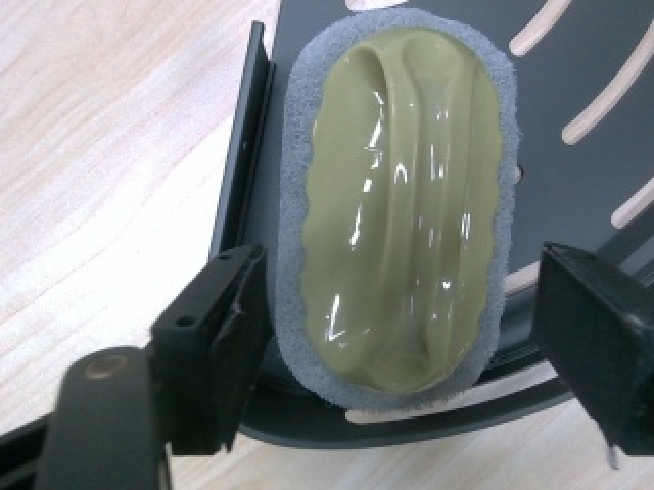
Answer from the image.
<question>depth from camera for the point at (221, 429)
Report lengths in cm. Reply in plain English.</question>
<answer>Seen from the camera, the point at (221, 429) lies at a depth of 7.4 centimeters.</answer>
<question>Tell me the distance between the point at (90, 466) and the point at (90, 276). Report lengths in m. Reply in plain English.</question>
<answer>Taking depth into account, the point at (90, 466) and the point at (90, 276) are 0.136 meters apart.</answer>
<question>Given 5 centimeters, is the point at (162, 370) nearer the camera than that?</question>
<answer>no</answer>
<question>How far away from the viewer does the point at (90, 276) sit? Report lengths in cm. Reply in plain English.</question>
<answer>The range from the camera to the point at (90, 276) is 17.3 centimeters.</answer>
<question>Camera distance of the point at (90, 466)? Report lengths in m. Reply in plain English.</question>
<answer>The camera sees the point at (90, 466) at a depth of 0.052 meters.</answer>
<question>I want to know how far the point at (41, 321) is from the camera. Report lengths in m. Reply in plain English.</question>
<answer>In camera coordinates, the point at (41, 321) has a depth of 0.174 meters.</answer>
